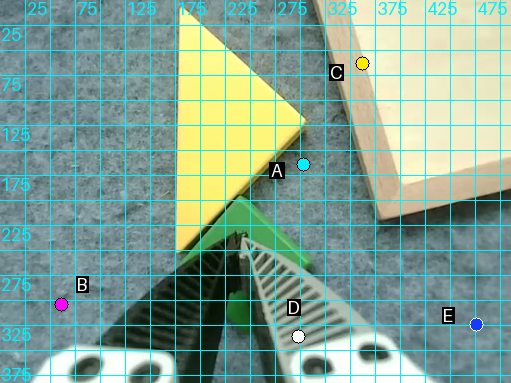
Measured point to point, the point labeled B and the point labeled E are 16.1 cm apart.
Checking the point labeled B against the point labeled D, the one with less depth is the point labeled D.
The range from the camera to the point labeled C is 13.0 cm.
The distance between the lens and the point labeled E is 12.4 cm.
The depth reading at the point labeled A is 14.0 cm.
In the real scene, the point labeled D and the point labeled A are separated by 7.3 cm, point to point.
